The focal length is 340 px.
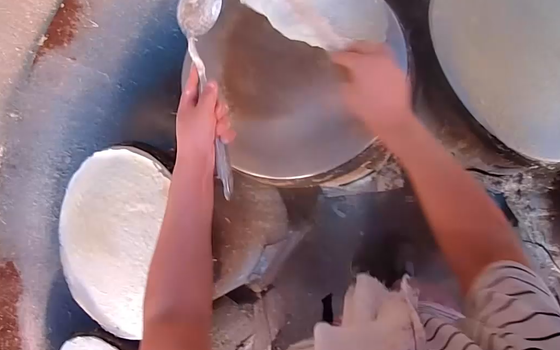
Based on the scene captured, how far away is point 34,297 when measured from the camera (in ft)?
2.17

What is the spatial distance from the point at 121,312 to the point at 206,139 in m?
0.41

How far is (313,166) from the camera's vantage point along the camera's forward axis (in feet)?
1.59

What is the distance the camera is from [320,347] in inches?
9.23

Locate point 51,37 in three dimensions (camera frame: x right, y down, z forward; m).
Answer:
(-0.455, -0.296, 0.532)

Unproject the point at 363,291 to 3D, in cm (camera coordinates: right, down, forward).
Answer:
(9.1, 12.1, 33.4)

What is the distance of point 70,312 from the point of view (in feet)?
2.56

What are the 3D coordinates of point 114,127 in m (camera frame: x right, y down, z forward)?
(-0.439, -0.132, 0.818)

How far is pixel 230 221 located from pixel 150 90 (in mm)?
480

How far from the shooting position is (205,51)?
550 millimetres

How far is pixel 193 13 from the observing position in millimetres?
486

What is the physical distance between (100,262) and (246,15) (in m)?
0.55

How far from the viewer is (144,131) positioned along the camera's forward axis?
3.079 ft

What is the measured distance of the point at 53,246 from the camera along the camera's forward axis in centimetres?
72.0

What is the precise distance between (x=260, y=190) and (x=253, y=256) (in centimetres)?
18.5

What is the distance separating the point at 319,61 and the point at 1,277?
0.83 m

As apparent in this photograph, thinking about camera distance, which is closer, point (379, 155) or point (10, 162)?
point (379, 155)

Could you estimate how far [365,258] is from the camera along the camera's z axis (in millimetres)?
1237

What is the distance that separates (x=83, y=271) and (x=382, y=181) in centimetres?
81.1
